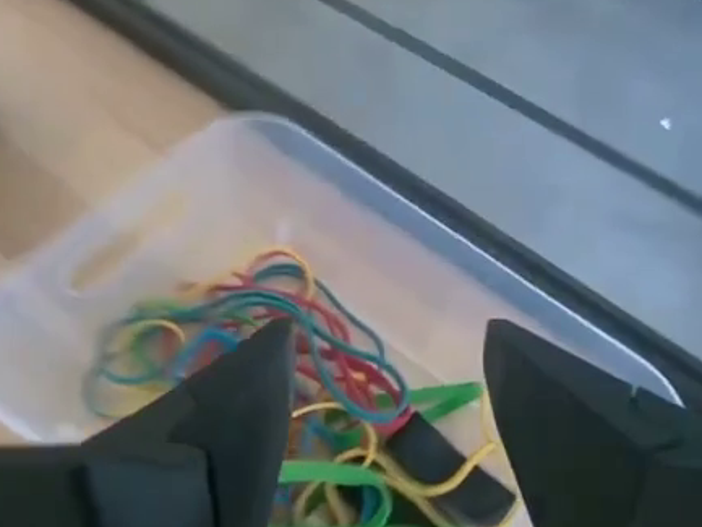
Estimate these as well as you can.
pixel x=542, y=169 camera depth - 126.0 cm
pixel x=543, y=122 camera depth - 138.8 cm
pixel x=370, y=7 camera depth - 151.7 cm
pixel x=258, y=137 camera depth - 30.4 cm
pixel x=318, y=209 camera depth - 28.4 cm
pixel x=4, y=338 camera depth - 22.2 cm
